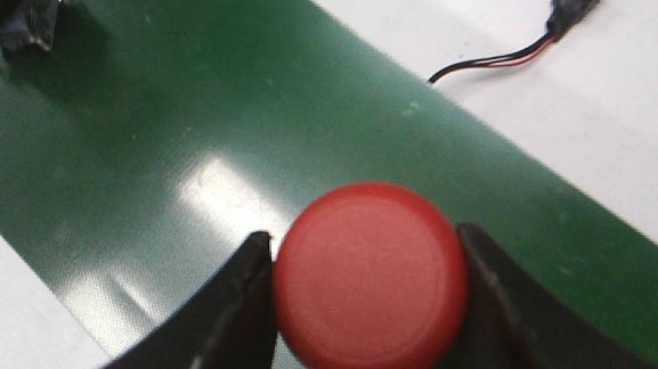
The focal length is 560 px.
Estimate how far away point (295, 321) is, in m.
0.096
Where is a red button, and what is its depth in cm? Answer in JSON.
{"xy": [371, 269], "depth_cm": 9.9}
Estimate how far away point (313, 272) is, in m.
0.099
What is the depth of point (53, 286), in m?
0.201
